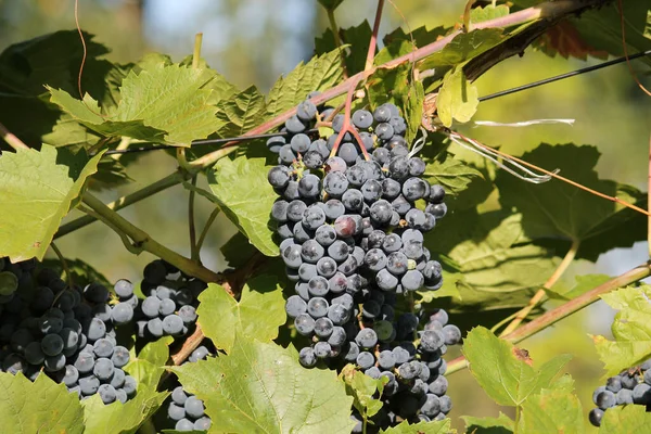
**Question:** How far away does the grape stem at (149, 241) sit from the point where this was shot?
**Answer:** Its depth is about 29.0 inches.

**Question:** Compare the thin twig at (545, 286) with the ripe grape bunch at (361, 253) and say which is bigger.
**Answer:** That's the ripe grape bunch.

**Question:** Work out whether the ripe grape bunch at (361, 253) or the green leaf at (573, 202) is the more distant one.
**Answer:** The more distant is the green leaf.

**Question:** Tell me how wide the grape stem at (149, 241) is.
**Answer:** About 0.3 inches.

